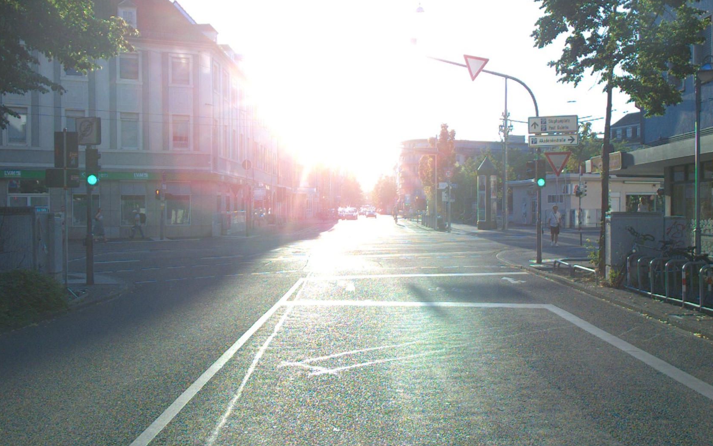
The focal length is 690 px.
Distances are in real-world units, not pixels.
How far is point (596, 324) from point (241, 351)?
5.08m

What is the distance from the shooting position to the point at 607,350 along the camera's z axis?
25.6ft

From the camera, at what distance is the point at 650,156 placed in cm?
1973

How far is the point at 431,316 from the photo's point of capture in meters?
10.4

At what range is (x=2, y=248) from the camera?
12.7m

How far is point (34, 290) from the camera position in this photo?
1091 centimetres

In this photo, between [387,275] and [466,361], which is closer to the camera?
[466,361]

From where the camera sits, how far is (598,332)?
916 centimetres

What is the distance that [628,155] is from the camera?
70.0 ft

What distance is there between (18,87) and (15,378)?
750 centimetres

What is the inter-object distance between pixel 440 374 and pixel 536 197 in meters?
58.9

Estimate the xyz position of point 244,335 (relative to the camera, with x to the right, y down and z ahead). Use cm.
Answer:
(-139, 134, 871)

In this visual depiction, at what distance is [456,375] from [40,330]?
6.24 metres

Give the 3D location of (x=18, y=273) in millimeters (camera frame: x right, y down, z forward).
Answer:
(-5318, 762, 11101)

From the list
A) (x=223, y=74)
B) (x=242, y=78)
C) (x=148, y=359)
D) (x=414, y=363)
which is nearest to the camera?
(x=414, y=363)

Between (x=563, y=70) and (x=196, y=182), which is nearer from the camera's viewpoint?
(x=563, y=70)

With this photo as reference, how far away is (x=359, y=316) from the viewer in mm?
10275

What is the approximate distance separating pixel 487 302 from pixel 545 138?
34.3 ft

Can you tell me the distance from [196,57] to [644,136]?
2780 centimetres

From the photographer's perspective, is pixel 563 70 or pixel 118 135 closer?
pixel 563 70

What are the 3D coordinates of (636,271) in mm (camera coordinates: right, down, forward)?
(5279, 865, 12873)

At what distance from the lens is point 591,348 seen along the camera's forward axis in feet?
26.5

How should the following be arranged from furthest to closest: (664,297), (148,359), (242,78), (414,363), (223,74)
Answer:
(242,78) → (223,74) → (664,297) → (148,359) → (414,363)
